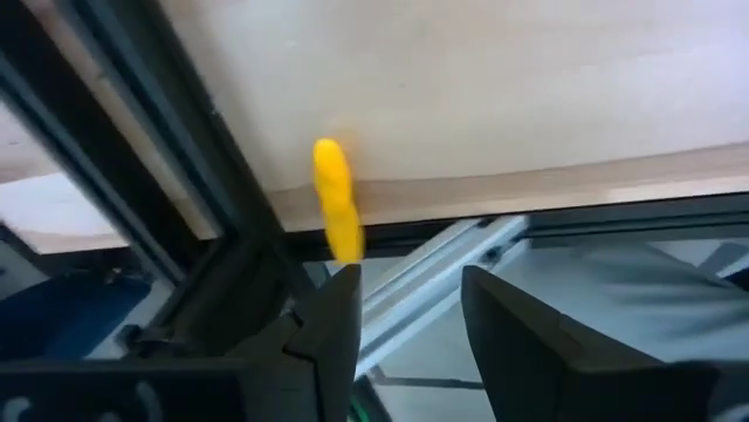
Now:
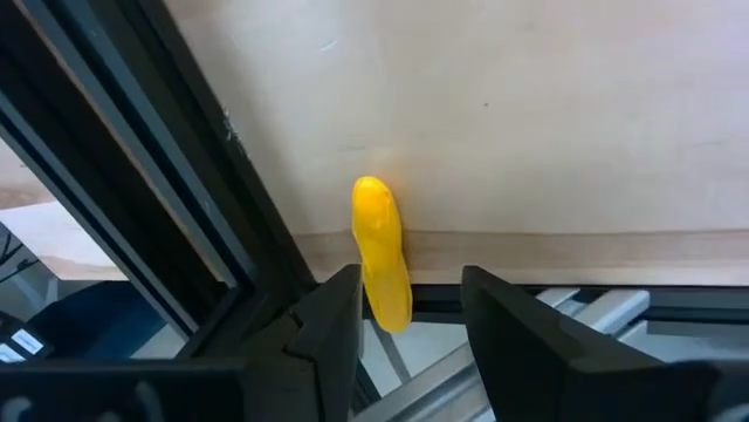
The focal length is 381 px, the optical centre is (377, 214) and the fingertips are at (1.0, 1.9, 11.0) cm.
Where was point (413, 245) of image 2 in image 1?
[362, 192]
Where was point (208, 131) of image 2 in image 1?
[198, 109]
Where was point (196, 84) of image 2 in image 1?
[187, 70]
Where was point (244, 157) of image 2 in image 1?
[225, 129]
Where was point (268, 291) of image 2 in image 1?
[247, 240]
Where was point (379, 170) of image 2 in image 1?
[333, 134]
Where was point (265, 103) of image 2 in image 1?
[243, 84]
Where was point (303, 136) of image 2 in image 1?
[273, 109]
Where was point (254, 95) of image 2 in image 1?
[234, 78]
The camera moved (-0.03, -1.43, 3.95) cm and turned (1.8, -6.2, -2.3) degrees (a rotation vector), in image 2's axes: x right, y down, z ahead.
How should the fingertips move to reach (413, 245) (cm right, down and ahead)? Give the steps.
Same point in image 1: (362, 192)
Lens distortion: small
Corrected for the turn = (362, 192) rotated by (-1.8, 6.2, 2.3) degrees = (404, 204)
Parallax in y = 204 − 245 = -41 px
Pixels from centre = 204 − 214 = -10 px
Depth = (focal length × move down − pixels from centre × move ahead) / parallax = (381 × (-1.43) − (-10) × 3.95) / (-41) = (-544.83 − (-39.5)) / (-41) = -505.33 / (-41) = 12.3 cm
Right of the camera = (x − centre x) × depth / focal length = (413 − 377) × 12.3 / 381 = 1.2 cm
Down from the camera = (y − centre y) × depth / focal length = (245 − 214) × 12.3 / 381 = 1.0 cm
From the fingertips = (right, down, depth) − fingertips = (1.2, 1.0, 12.3) − (1.0, 1.9, 11.0) = (0.2, -0.9, 1.3) cm
Between the fingers? no
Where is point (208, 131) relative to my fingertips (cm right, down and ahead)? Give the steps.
Same point in image 1: (198, 109)
Lens distortion: small
Corrected for the turn = (198, 109) rotated by (-1.8, 6.2, 2.3) degrees = (251, 120)
Parallax in x = 251 − 208 = 43 px
Pixels from centre = 251 − 377 = -126 px
Depth = (focal length × move right − pixels from centre × move ahead) / parallax = (381 × (-0.03) − (-126) × 3.95) / 43 = (-11.43 − (-497.7)) / 43 = 486.27 / 43 = 11.3 cm
Right of the camera = (x − centre x) × depth / focal length = (208 − 377) × 11.3 / 381 = -5.0 cm
Down from the camera = (y − centre y) × depth / focal length = (131 − 214) × 11.3 / 381 = -2.5 cm
From the fingertips = (right, down, depth) − fingertips = (-5.0, -2.5, 11.3) − (1.0, 1.9, 11.0) = (-6.0, -4.4, 0.3) cm
Between the fingers? no
